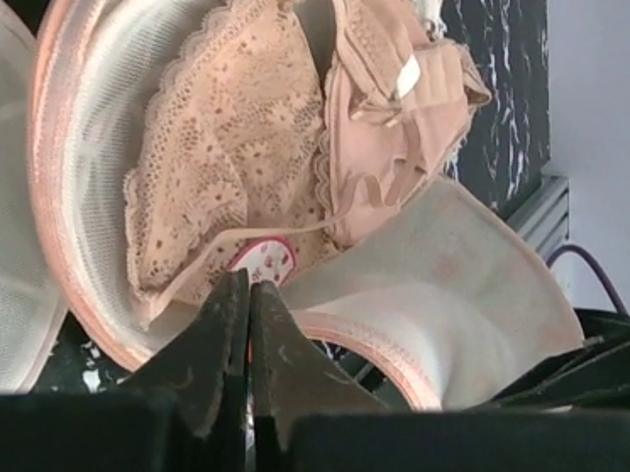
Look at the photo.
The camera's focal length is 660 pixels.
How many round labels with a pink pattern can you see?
One
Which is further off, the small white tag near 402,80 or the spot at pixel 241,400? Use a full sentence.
Of the two, the small white tag near 402,80 and the spot at pixel 241,400, the farther is the small white tag near 402,80.
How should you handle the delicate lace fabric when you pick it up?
Grip gently, without snagging or pulling
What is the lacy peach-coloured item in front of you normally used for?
Worn as underwear
